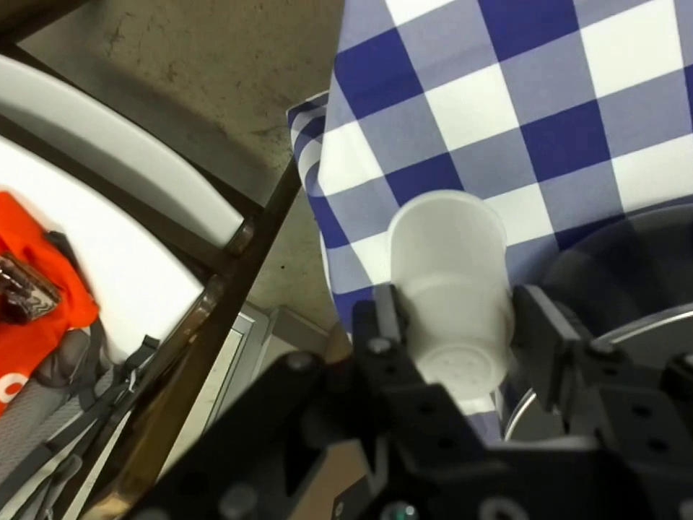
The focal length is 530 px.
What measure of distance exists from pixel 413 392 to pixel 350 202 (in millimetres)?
277

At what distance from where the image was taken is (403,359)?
0.12m

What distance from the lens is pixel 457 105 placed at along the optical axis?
0.32 m

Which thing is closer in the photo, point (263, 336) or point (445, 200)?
point (445, 200)

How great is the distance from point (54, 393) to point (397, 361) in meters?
0.78

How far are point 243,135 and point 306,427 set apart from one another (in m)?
1.20

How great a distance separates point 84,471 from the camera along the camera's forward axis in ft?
2.55

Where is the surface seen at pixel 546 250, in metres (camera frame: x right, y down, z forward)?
(0.140, -0.007, 0.367)

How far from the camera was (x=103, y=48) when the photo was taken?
1.17 m

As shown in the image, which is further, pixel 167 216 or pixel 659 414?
pixel 167 216

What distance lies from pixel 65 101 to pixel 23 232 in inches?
8.46

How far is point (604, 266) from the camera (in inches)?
11.75

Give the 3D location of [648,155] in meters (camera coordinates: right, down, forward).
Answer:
(0.184, -0.064, 0.320)

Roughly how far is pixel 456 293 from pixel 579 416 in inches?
1.79

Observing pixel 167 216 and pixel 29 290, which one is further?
pixel 167 216

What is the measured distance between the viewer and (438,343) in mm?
142

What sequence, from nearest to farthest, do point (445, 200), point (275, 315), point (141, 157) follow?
point (445, 200), point (141, 157), point (275, 315)

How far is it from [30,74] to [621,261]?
2.537ft

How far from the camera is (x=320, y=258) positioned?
1.31 m

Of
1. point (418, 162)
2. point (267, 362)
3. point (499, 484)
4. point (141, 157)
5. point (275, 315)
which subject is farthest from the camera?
point (275, 315)

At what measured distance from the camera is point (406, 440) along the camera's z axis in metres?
0.09

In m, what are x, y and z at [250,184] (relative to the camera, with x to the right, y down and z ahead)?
(-0.238, -0.187, 1.319)

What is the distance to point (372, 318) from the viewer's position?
0.15 metres
